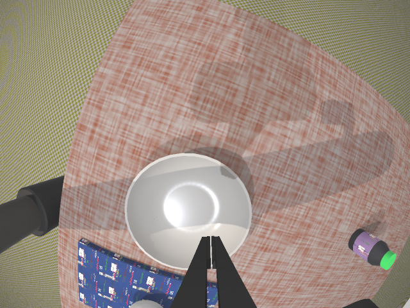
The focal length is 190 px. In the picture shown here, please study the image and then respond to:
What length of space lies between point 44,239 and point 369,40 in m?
2.928

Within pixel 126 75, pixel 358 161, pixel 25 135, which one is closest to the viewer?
pixel 126 75

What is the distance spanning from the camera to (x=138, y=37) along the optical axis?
227mm

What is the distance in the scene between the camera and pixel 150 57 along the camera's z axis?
0.231 metres

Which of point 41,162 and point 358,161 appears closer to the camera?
point 358,161

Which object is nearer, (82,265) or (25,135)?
(82,265)

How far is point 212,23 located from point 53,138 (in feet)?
3.867

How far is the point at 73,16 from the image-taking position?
86.6 centimetres

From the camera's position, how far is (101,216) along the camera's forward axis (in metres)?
0.245

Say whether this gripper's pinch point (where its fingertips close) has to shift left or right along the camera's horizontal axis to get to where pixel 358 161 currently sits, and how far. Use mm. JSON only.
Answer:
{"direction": "right", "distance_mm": 253}

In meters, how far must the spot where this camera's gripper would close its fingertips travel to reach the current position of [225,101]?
0.168

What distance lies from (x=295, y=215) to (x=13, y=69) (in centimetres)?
191.6

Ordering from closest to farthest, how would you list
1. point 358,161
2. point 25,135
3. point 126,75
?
1. point 126,75
2. point 358,161
3. point 25,135

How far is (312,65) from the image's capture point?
238mm

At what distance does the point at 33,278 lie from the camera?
3.291 ft

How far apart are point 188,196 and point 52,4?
5.893ft

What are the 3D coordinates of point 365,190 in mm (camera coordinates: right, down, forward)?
(287, 65, 257)

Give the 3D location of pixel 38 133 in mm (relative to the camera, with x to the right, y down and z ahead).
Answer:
(-1090, -136, 921)

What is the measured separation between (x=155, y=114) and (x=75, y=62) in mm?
1104

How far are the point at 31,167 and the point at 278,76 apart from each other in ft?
4.851

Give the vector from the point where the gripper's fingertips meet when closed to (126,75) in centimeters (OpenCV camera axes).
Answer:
(-11.2, -17.5, 8.9)

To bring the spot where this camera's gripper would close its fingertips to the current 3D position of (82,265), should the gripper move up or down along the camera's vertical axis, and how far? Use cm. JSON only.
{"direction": "down", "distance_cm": 11.8}

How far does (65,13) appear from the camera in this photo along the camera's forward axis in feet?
2.814

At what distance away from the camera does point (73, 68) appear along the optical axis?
90.1cm

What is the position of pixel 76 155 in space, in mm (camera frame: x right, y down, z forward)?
(-186, 2, 237)

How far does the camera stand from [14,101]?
0.891 m
